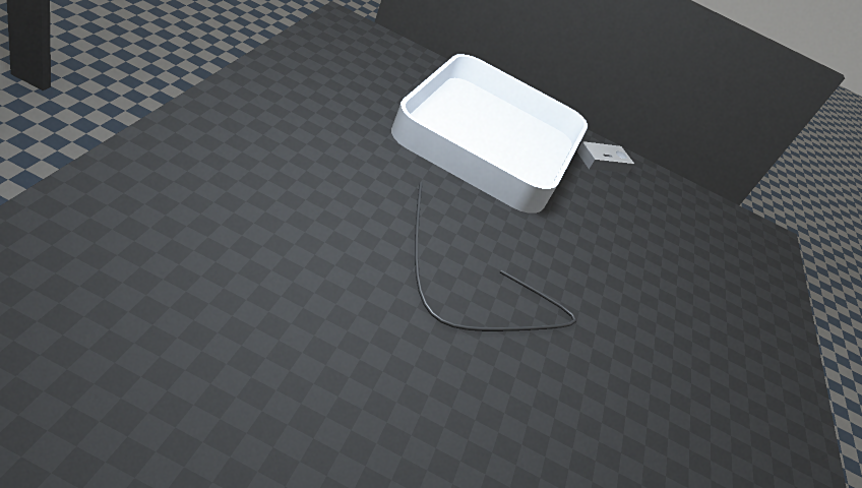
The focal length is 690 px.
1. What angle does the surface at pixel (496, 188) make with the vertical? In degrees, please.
0
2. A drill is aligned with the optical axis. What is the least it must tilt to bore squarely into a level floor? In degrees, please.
51
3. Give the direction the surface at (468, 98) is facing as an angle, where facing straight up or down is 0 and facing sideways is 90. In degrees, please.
0
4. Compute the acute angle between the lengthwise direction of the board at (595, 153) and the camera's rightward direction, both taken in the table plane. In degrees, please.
18
